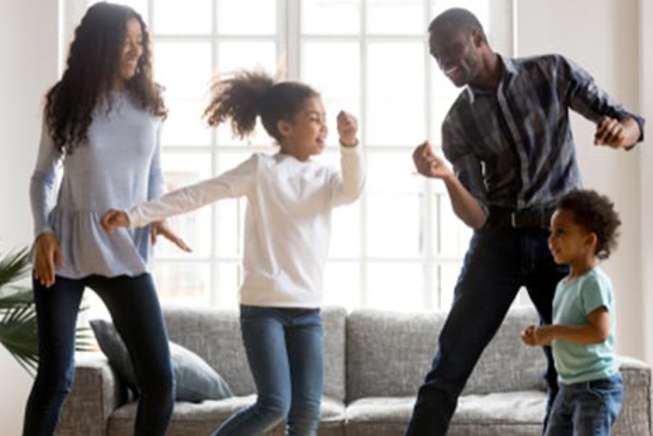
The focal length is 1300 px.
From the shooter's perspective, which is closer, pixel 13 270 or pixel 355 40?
pixel 13 270

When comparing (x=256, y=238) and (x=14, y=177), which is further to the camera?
(x=14, y=177)

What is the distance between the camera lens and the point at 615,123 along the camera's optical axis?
319cm

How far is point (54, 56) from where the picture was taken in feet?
17.3

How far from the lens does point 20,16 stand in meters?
5.29

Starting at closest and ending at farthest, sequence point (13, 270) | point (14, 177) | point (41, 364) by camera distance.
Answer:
point (41, 364) < point (13, 270) < point (14, 177)

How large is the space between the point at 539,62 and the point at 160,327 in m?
1.20

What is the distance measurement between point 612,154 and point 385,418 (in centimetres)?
165

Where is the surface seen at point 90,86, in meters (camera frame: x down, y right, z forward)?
(-0.34, -0.62, 3.37)

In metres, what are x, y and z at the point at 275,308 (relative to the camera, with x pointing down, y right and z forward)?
(0.24, -0.13, 3.42)

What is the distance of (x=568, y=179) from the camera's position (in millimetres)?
3367

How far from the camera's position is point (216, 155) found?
544cm

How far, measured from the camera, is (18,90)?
17.3 ft

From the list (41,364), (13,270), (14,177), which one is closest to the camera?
(41,364)

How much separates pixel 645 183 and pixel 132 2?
88.5 inches

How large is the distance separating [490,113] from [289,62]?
7.07ft

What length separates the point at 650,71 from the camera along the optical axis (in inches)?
207

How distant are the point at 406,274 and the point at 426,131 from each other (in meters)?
0.61

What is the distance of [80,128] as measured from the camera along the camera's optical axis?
335 centimetres

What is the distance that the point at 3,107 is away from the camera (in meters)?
5.27

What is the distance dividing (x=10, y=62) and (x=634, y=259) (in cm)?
266

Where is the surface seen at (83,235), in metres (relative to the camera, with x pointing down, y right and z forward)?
(0.04, -0.62, 3.30)
